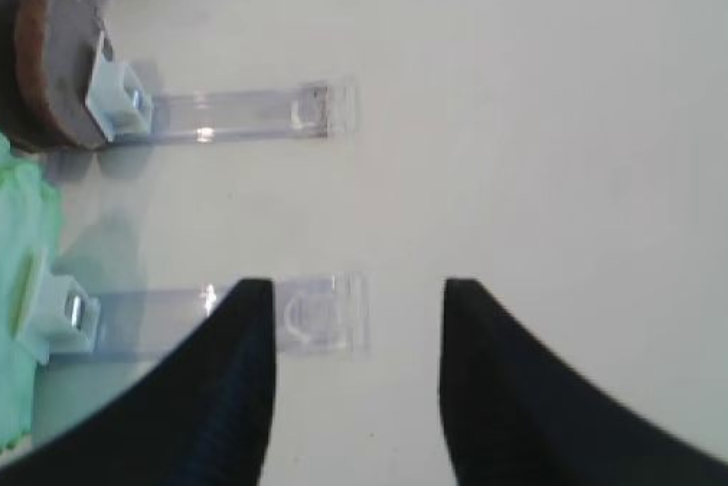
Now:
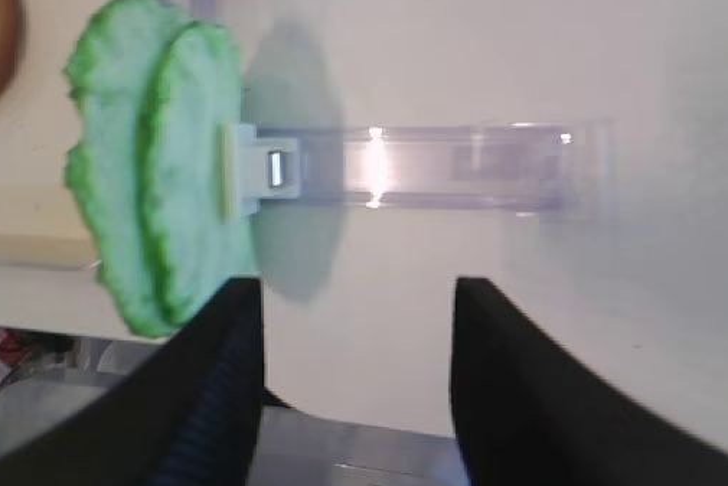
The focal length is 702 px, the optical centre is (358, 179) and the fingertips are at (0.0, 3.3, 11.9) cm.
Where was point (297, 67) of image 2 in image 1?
[112, 248]
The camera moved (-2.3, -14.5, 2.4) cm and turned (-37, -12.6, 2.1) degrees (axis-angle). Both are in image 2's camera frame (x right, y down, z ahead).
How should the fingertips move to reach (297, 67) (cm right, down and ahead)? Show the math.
In image 1: (112, 248)
Lens distortion: small
Without the rotation = (112, 248) rotated by (37, 12.6, -2.1) degrees = (250, -233)
Parallax in y = -233 - 67 = -300 px
Pixels from centre = -233 - 179 = -412 px
Depth = (focal length × move down - pixels from centre × move ahead) / parallax = (702 × (-14.5) - (-412) × 2.4) / (-300) = (-10179 - (-988.8)) / (-300) = -9190.2 / (-300) = 30.6 cm
Right of the camera = (x - centre x) × depth / focal length = (297 - 358) × 30.6 / 702 = -2.7 cm
Down from the camera = (y - centre y) × depth / focal length = (67 - 179) × 30.6 / 702 = -4.9 cm
From the fingertips = (right, down, depth) - fingertips = (-2.7, -4.9, 30.6) - (0.0, 3.3, 11.9) = (-2.7, -8.2, 18.7) cm
Would closing now pinch that exact spot? no
